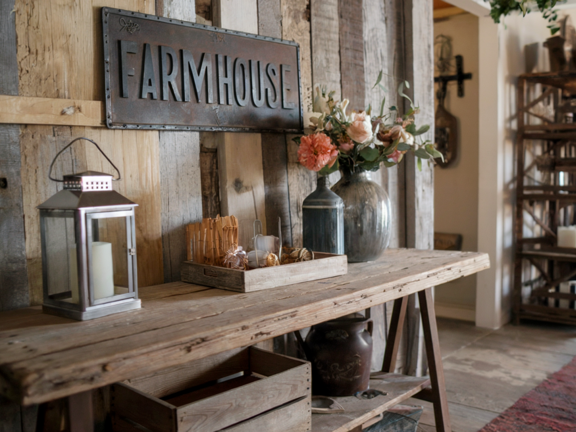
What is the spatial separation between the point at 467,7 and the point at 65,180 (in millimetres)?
3128

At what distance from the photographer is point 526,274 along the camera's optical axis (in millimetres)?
4149

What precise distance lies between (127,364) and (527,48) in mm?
3994

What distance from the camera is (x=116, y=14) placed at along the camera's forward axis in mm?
1457

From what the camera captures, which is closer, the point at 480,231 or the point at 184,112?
the point at 184,112

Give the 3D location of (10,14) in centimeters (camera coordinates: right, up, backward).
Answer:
(-65, 47, -130)

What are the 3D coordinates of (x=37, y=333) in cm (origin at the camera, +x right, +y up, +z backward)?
(-49, -23, -108)

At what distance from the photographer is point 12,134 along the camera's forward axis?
132 centimetres

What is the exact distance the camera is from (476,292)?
4.03m

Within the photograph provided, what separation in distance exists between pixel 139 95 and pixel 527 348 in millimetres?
2971

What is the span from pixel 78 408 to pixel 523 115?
3.74m

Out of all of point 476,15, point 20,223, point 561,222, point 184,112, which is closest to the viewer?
point 20,223

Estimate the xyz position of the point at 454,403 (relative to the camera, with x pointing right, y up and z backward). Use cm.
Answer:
(81, -91, -264)

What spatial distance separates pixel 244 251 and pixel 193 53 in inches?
23.8

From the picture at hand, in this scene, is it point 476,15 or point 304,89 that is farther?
point 476,15

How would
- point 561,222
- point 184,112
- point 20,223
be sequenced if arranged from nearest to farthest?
1. point 20,223
2. point 184,112
3. point 561,222

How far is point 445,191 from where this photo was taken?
14.2ft

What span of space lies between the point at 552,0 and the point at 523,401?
1996mm

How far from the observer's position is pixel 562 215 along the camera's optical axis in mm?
4616

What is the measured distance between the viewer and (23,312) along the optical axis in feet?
4.18

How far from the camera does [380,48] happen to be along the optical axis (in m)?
2.32

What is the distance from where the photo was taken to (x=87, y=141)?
1.44 metres

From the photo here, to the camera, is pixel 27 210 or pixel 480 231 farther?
pixel 480 231
